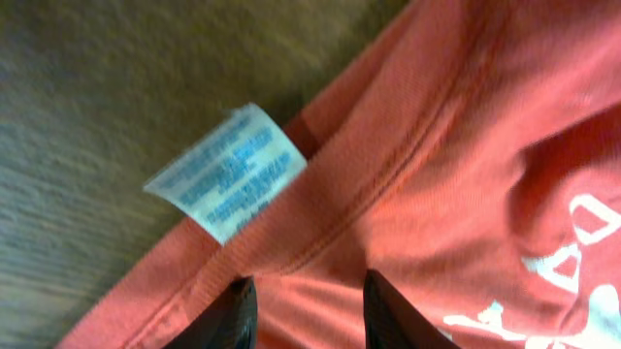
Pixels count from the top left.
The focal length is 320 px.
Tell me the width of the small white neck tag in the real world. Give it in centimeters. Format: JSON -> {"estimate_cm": 3.4}
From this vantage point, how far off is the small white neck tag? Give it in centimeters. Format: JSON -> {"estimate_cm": 8.7}
